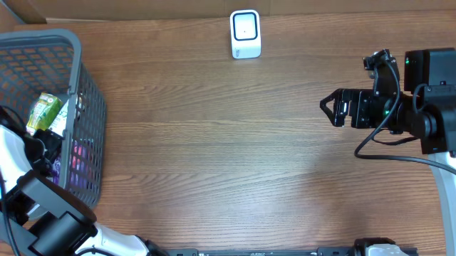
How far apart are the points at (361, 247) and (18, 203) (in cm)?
64.2
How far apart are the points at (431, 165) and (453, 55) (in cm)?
15.1
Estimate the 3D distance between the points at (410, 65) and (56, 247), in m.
0.573
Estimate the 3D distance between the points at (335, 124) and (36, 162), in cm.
63.7
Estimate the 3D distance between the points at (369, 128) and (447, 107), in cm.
16.5
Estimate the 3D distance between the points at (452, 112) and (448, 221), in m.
0.138
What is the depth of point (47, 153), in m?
0.740
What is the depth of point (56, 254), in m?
0.472
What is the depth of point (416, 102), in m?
0.479
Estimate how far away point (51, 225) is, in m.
0.465
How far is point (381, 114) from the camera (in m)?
0.527
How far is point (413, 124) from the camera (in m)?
0.430
